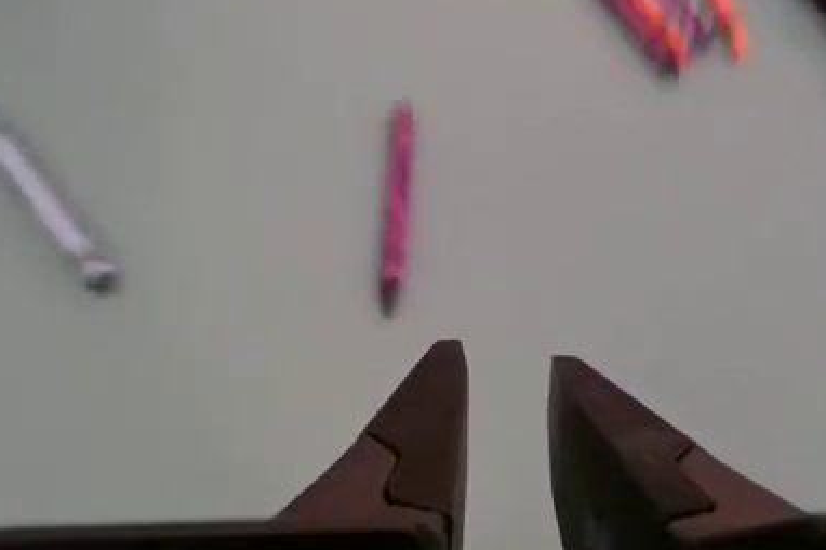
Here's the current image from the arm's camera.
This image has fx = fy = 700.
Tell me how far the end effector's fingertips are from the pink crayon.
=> Approx. 0.155 m
